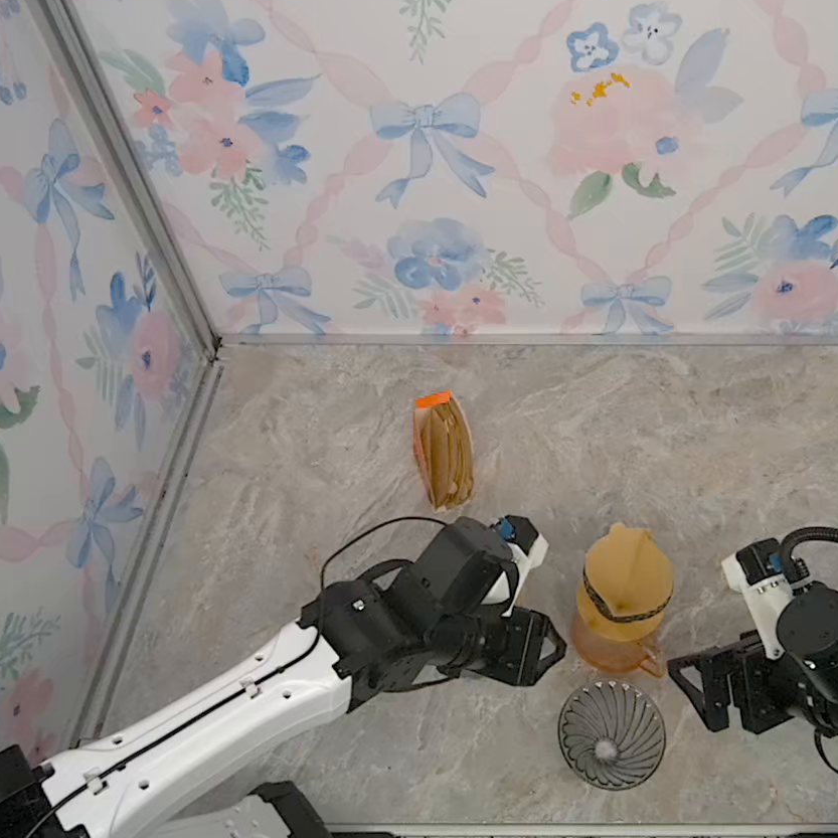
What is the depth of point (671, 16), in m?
0.90
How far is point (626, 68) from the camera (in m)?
0.95
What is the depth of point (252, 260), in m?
1.17
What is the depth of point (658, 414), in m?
1.15
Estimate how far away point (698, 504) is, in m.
1.05
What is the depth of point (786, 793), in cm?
81.2
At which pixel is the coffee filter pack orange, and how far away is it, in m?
(441, 435), 1.016 m
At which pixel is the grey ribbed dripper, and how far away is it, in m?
(611, 735), 0.825 m
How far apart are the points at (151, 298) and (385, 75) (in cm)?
49.0
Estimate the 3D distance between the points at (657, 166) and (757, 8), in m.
0.23
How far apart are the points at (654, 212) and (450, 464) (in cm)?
47.8
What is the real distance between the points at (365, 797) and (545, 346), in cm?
71.3
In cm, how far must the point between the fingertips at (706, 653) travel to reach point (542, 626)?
16.1
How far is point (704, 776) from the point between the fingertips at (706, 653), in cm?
20.1
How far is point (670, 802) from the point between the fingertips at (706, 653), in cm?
21.0
